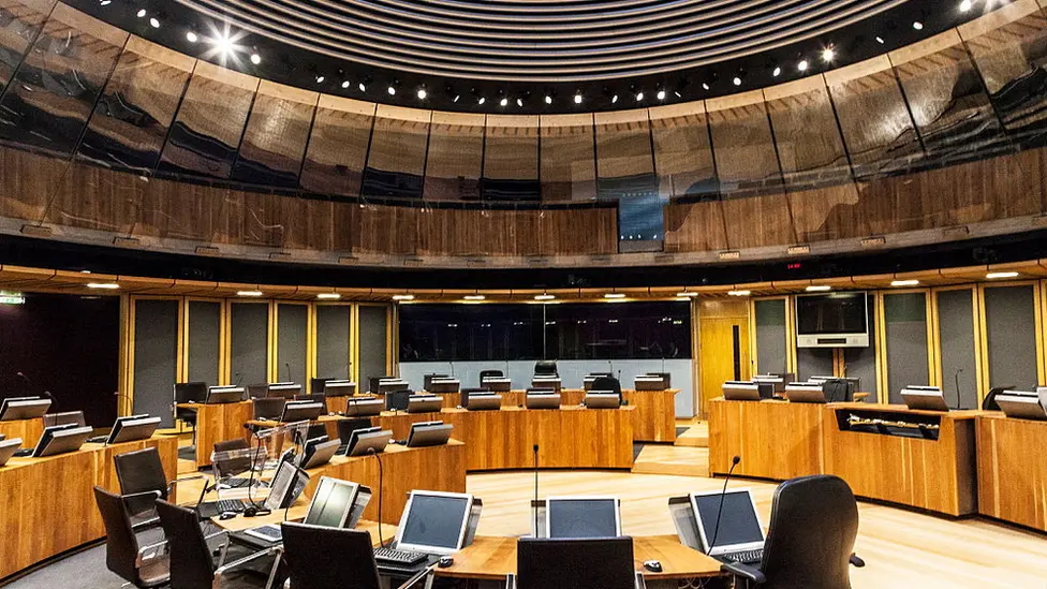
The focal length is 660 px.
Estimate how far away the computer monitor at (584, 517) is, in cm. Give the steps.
Opposite edges: (546, 519), (620, 517)
Actual span ≈ 37.8 cm
Apparent span = √((620 - 546)² + (519 - 517)²) = 74 px
Depth = focal length × actual span / apparent span = 660 × 37.8 / 74 = 337.1 cm
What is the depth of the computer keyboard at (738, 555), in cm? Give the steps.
Opposite edges: (713, 555), (763, 550)
Actual span ≈ 25.4 cm
Apparent span = √((763 - 713)² + (555 - 550)²) = 50 px
Depth = focal length × actual span / apparent span = 660 × 25.4 / 50 = 335.3 cm
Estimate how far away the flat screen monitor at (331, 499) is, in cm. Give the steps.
Opposite edges: (340, 479), (322, 526)
Actual span ≈ 27.6 cm
Apparent span = √((340 - 322)² + (526 - 479)²) = 50 px
Depth = focal length × actual span / apparent span = 660 × 27.6 / 50 = 364.3 cm
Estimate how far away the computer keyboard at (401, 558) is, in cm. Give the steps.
Opposite edges: (374, 555), (428, 559)
Actual span ≈ 26.7 cm
Apparent span = √((428 - 374)² + (559 - 555)²) = 54 px
Depth = focal length × actual span / apparent span = 660 × 26.7 / 54 = 326.3 cm
